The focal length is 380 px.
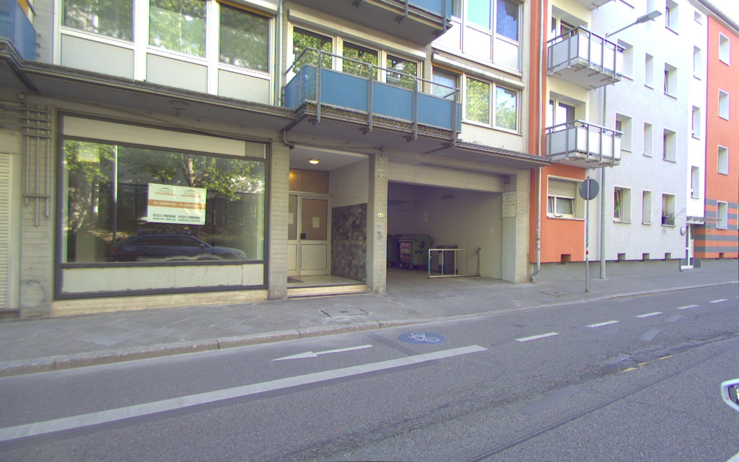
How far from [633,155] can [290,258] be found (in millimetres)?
14294

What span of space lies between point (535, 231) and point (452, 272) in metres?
2.94

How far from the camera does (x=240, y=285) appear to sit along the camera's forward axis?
794 centimetres

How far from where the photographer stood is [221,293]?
25.3 feet

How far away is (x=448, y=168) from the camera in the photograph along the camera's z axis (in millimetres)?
11398

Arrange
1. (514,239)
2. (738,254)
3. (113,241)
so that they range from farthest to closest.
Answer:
(738,254), (113,241), (514,239)

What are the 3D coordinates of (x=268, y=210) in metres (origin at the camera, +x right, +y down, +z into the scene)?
(-2.22, -0.48, 8.09)

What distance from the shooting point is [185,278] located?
7.44 meters

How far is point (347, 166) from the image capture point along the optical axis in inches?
421

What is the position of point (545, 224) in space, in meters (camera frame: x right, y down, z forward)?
(5.80, -0.29, 12.64)

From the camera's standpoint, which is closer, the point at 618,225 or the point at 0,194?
the point at 0,194

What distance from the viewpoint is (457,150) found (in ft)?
33.0

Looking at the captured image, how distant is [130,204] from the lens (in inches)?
738

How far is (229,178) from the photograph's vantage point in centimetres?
1139

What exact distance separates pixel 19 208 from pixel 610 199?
17.1 m

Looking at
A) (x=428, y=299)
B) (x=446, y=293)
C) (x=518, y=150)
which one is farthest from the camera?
(x=518, y=150)

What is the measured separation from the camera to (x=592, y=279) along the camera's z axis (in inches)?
505

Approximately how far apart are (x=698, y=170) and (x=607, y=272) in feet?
29.5

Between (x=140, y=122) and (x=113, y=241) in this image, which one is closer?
(x=140, y=122)

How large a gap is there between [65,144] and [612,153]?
1478cm

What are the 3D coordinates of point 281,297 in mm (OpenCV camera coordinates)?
(-1982, 1316, 8231)

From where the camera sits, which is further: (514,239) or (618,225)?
(618,225)

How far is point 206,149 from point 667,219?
62.1 ft
